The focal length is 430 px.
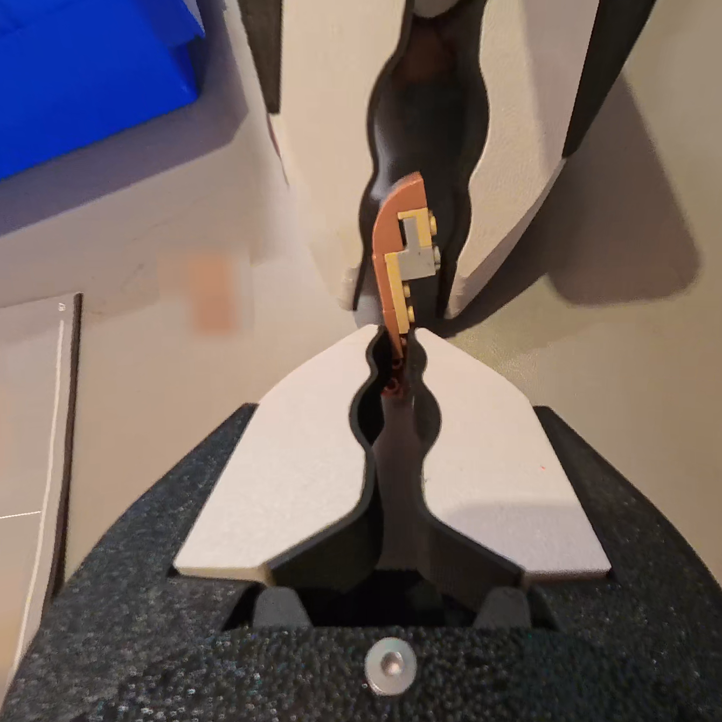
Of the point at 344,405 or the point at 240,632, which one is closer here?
the point at 240,632

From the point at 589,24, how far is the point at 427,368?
0.09 m

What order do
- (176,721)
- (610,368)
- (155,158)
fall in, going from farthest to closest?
(155,158) → (610,368) → (176,721)

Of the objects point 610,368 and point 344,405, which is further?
point 610,368

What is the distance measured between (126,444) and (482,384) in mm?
137

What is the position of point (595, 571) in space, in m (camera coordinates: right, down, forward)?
(0.034, 0.031, 0.059)

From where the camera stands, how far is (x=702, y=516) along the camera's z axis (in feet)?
0.38

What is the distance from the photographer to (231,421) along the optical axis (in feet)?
0.30

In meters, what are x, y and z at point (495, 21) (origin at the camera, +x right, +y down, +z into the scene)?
(0.031, -0.077, 0.098)

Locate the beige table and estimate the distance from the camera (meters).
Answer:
(720, 469), 0.118 meters

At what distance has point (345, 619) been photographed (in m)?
0.13

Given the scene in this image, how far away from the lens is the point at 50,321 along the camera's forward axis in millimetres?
191

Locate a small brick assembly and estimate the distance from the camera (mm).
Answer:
(396, 256), 117 mm

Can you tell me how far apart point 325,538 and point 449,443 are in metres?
0.03

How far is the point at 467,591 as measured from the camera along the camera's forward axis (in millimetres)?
68

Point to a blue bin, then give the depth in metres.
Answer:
(21,21), 0.162 metres

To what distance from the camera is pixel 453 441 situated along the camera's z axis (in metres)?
0.08

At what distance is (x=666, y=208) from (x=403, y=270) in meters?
0.10

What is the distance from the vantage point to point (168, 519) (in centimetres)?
7.2

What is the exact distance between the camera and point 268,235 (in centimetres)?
18.0
